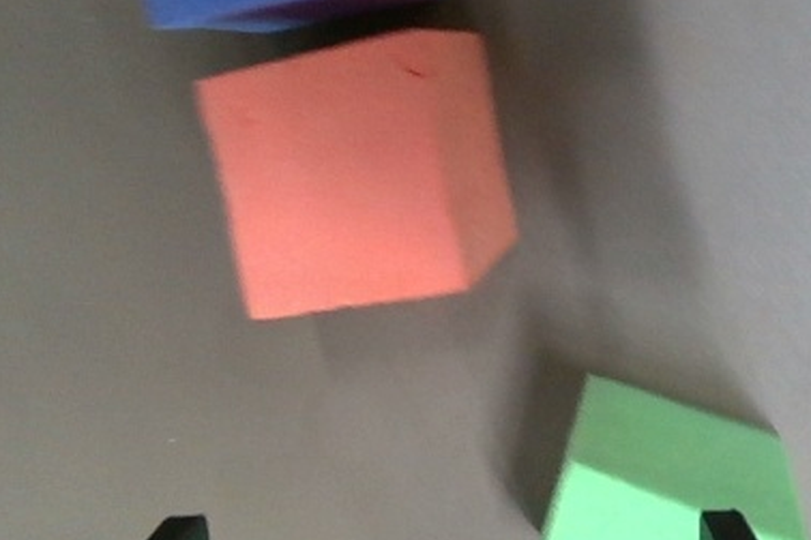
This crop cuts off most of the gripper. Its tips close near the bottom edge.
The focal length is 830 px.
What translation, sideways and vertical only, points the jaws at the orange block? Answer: 1.0 inches left, 2.8 inches up
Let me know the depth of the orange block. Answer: 7.7 inches
